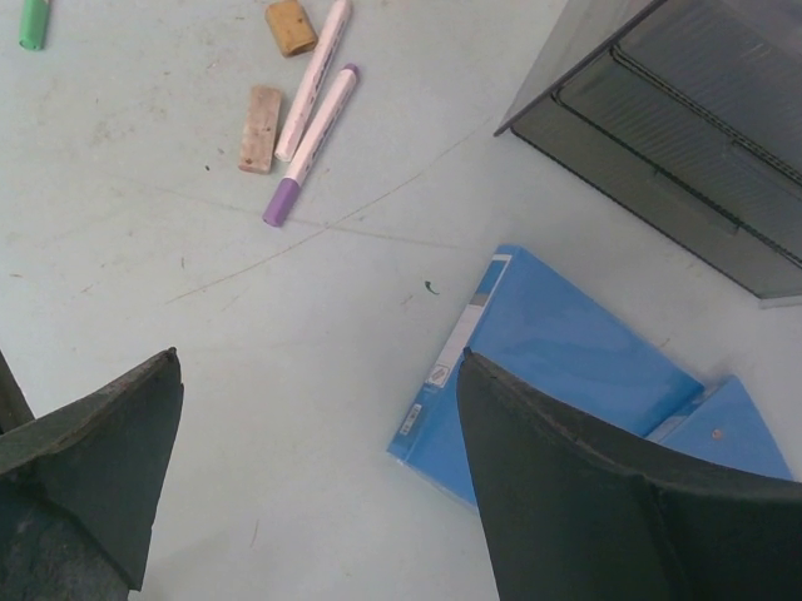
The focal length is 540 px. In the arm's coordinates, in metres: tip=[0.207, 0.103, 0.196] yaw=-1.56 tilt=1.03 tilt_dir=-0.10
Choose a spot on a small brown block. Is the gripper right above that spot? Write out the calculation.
Small brown block: pixel (266, 97)
Where the gripper would land: (261, 366)
Offset right in the picture ≈ -0.001 m
Offset up in the picture ≈ 0.170 m
Picture right, in the arm's axes = (cos(yaw), sin(yaw)) = (cos(-1.56), sin(-1.56)) = (0.011, -1.000)
Picture up, in the arm's axes = (-sin(yaw), cos(yaw)) = (1.000, 0.011)
Move = offset right × picture right + offset up × picture up = -0.001 × (0.011, -1.000) + 0.170 × (1.000, 0.011) = (0.170, 0.003) m
Goal = tip + move = (0.207, 0.103) + (0.170, 0.003) = (0.377, 0.106) m
Distance to move = √(0.170² + 0.003²) = 0.170 m
Lined up (within 0.02 m)? 0.170 ≥ 0.02, so no
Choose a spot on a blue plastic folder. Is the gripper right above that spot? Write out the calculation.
Blue plastic folder: pixel (535, 326)
Where the gripper would land: (261, 366)
Offset right in the picture ≈ 0.178 m
Offset up in the picture ≈ 0.027 m
Picture right, in the arm's axes = (cos(yaw), sin(yaw)) = (cos(-1.56), sin(-1.56)) = (0.011, -1.000)
Picture up, in the arm's axes = (-sin(yaw), cos(yaw)) = (1.000, 0.011)
Move = offset right × picture right + offset up × picture up = 0.178 × (0.011, -1.000) + 0.027 × (1.000, 0.011) = (0.029, -0.178) m
Goal = tip + move = (0.207, 0.103) + (0.029, -0.178) = (0.236, -0.075) m
Distance to move = √(0.029² + (-0.178)²) = 0.180 m
Lined up (within 0.02 m)? 0.180 ≥ 0.02, so no
